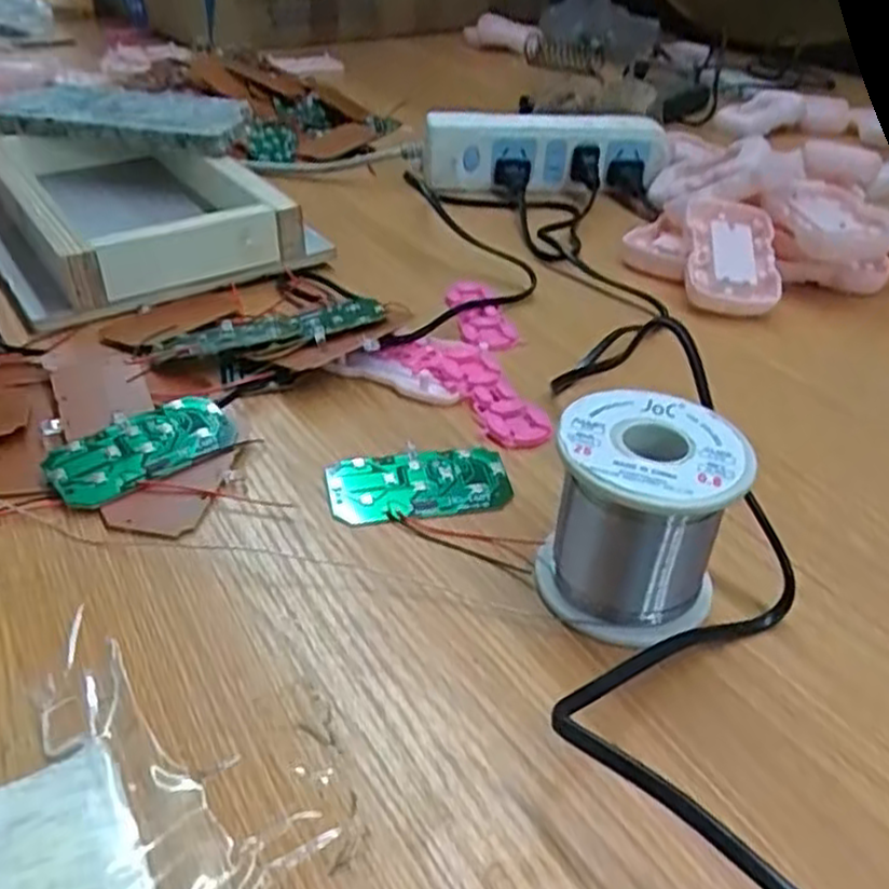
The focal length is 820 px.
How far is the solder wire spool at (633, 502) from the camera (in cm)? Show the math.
Edges: (668, 394), (618, 645)
True size ~ 8.8 cm
Size in the image = sqrt((668 - 618)**2 + (645 - 394)**2) = 256 px
Distance = focal length * true size / size in the image = 820 * 8.8 / 256 = 28.2 cm
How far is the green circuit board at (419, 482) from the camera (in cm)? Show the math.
Edges: (326, 494), (508, 476)
True size ~ 7.5 cm
Size in the image = sqrt((508 - 326)**2 + (494 - 476)**2) = 183 px
Distance = focal length * true size / size in the image = 820 * 7.5 / 183 = 33.6 cm
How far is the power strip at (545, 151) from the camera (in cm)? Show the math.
Edges: (422, 151), (670, 151)
True size ~ 19.2 cm
Size in the image = 670 - 422 = 248 px
Distance = focal length * true size / size in the image = 820 * 19.2 / 248 = 63.5 cm
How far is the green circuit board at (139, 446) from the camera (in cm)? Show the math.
Edges: (50, 489), (225, 412)
True size ~ 8.0 cm
Size in the image = sqrt((225 - 50)**2 + (489 - 412)**2) = 191 px
Distance = focal length * true size / size in the image = 820 * 8.0 / 191 = 34.3 cm
